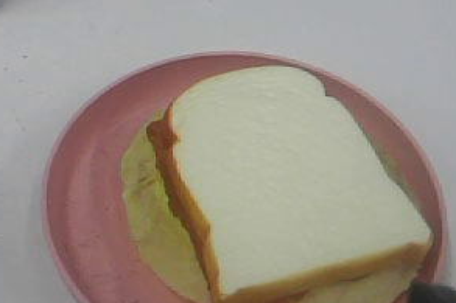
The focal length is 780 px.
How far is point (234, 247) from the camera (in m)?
0.356
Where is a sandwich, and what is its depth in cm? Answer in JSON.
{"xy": [268, 213], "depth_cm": 36.8}
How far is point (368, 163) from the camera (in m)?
0.389
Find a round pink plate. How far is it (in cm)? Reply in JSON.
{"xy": [117, 288], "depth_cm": 39.2}
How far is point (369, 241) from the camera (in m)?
0.361
